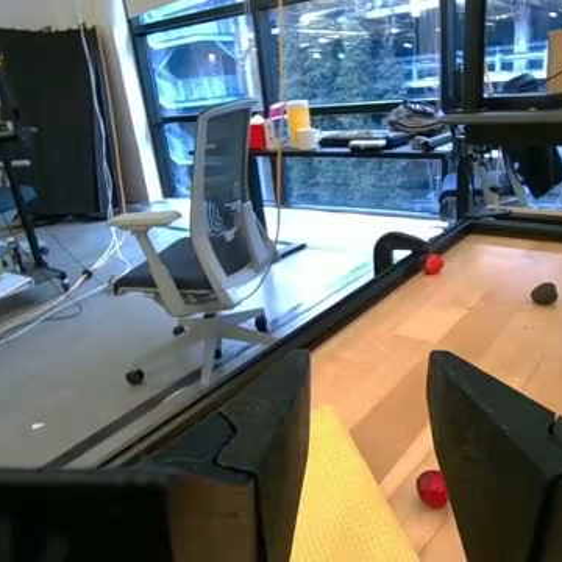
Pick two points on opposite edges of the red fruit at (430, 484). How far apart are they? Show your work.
Actual span ≈ 2.3 cm
Endpoints: (426, 470), (437, 507)
Span in the image = sqrt((437 - 426)^2 + (507 - 470)^2) = 39 px
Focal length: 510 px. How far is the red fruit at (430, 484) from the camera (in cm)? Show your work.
Depth = focal length * actual span / span in the image = 510 * 2.3 / 39 = 30.1 cm
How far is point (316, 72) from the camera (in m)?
3.86
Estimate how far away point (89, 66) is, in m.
3.82
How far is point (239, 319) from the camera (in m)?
2.34
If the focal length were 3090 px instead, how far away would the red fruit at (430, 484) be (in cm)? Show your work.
Depth = focal length * actual span / span in the image = 3090 * 2.3 / 39 = 182.2 cm
